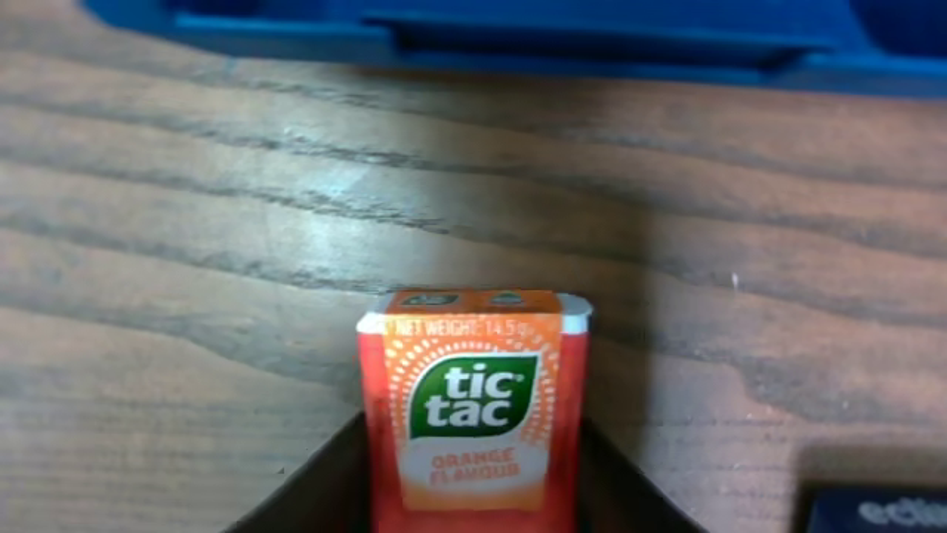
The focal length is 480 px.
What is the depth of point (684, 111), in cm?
8.7
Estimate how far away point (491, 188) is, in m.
0.090
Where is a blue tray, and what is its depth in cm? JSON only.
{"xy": [370, 36], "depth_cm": 5.7}
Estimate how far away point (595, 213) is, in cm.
9.1
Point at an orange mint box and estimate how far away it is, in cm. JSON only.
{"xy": [471, 353], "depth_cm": 7.4}
